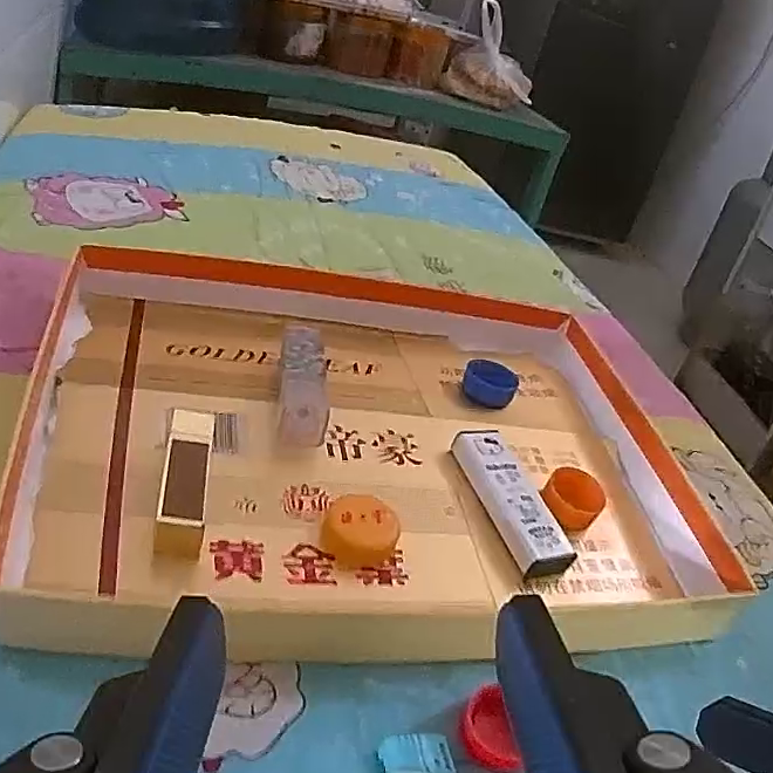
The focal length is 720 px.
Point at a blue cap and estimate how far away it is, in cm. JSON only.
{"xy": [487, 383], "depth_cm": 37.8}
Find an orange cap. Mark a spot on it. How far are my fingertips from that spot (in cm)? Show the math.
Where the fingertips would meet: pixel (363, 613), depth: about 13.1 cm
Orange cap: pixel (357, 526), depth: about 27.5 cm
Ahead = object depth - fingertip depth = 27.5 - 13.1 = 14.4 cm
Right of the fingertips: about -0.2 cm
Down from the fingertips: about 0.4 cm
Straight-line distance = sqrt(ahead^2 + right^2 + down^2) = sqrt(14.4^2 + (-0.2)^2 + 0.4^2) = 14.4 cm
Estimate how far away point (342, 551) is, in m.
0.27
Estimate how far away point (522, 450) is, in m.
0.36
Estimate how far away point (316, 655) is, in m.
0.23
